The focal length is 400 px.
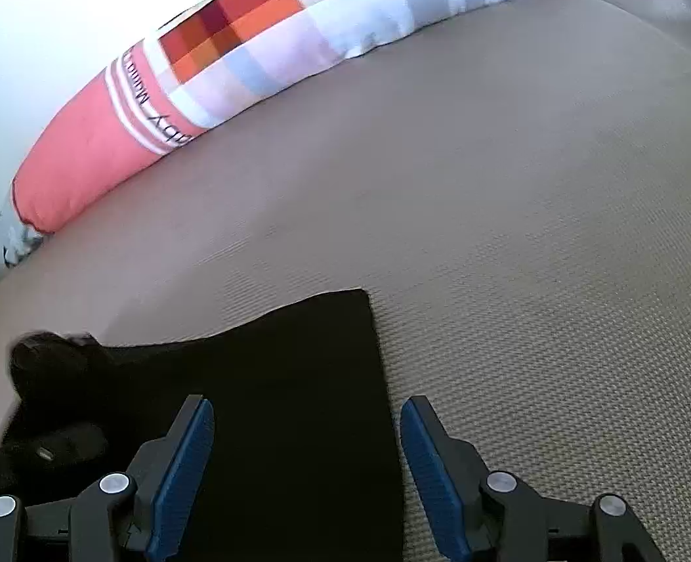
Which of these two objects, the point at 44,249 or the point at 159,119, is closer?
the point at 159,119

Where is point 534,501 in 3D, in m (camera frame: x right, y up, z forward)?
(0.042, -0.046, 0.071)

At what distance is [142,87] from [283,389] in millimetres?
417

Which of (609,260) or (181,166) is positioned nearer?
(609,260)

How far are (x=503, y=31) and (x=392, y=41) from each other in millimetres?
138

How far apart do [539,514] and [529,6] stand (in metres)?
0.541

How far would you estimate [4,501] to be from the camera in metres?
0.053

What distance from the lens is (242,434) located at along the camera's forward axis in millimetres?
212

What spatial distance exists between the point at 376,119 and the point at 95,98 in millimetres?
386

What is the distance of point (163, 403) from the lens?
242mm

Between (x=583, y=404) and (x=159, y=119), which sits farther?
(x=159, y=119)

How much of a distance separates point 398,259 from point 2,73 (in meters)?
0.667

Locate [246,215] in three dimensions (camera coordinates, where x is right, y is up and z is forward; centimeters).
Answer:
(-8.6, 5.8, 34.6)

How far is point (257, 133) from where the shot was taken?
0.425m

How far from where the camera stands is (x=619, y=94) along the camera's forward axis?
0.842 feet

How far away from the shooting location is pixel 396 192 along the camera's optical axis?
0.947 feet

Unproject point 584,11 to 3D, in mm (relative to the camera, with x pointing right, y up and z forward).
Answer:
(296, 324, 343)

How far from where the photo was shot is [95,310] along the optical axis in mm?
371

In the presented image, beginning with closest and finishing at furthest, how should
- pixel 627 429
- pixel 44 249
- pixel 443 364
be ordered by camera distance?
pixel 627 429, pixel 443 364, pixel 44 249

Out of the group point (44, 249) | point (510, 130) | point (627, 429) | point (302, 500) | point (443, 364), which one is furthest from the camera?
point (44, 249)

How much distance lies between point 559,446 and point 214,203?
0.352 m

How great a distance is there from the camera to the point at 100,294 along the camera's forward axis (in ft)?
1.261

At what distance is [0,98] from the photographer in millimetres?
429
